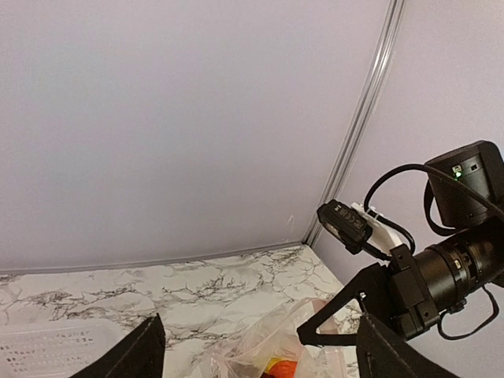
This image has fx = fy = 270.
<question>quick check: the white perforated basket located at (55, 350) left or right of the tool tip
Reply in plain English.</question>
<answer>I'm going with left.</answer>
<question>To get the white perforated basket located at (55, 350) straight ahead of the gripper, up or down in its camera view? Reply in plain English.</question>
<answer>Head down to aim at the white perforated basket located at (55, 350).</answer>
